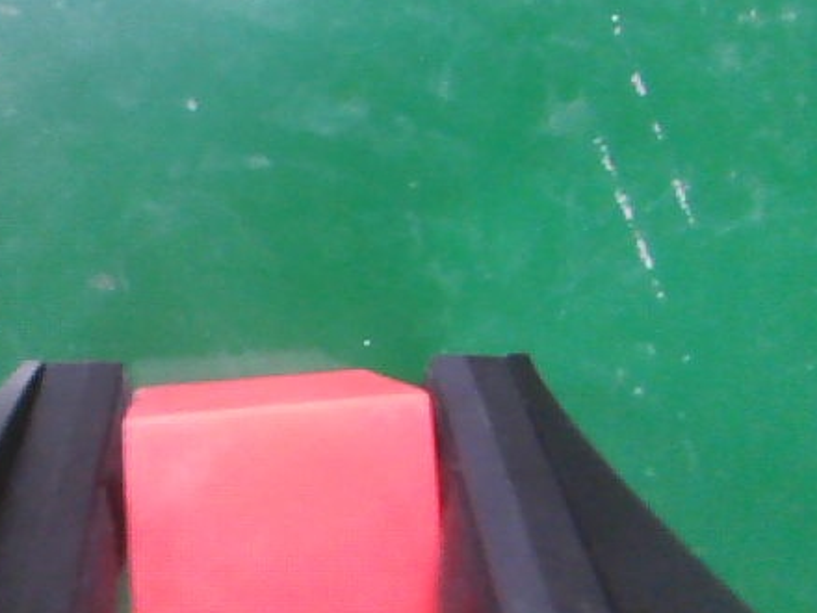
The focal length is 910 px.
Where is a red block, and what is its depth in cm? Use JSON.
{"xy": [285, 498], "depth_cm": 9.9}
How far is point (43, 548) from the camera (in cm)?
8.3
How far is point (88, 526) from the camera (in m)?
0.088
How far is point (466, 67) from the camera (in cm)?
14.7
